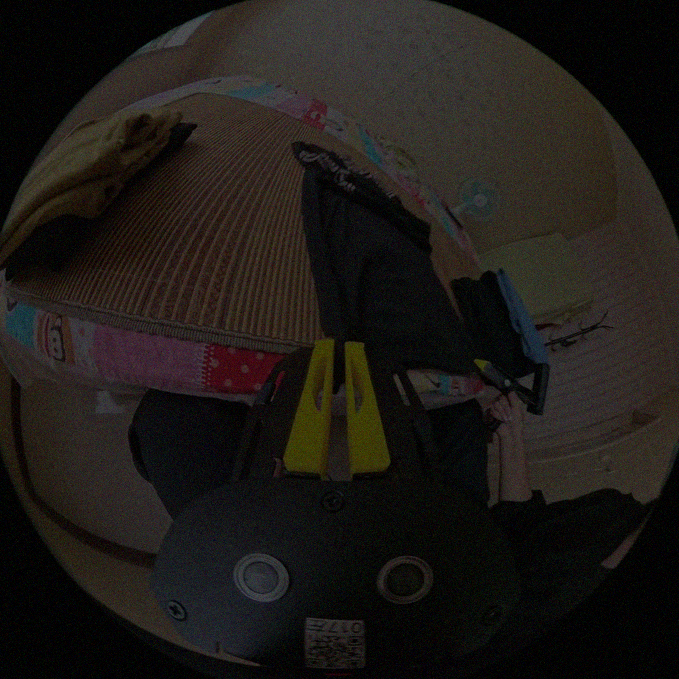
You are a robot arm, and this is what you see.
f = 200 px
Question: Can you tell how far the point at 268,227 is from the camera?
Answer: 24.5 cm.

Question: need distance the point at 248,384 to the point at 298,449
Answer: 15.0 cm.

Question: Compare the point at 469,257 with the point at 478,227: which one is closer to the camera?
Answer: The point at 469,257.

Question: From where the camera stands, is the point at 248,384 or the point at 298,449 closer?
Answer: The point at 298,449.

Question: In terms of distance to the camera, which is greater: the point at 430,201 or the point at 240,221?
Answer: The point at 430,201.

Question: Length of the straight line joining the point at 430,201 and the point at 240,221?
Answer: 135.1 cm.

